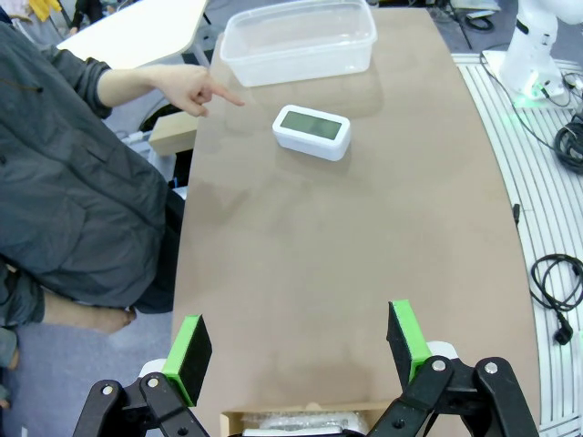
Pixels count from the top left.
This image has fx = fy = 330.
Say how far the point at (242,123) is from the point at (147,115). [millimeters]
1849 millimeters
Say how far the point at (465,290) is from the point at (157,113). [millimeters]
2192 millimeters
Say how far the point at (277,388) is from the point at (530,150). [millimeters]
784 millimeters
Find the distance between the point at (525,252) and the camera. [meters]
0.580 meters
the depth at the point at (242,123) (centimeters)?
67.1 centimeters
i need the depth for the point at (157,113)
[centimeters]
206.6 centimeters
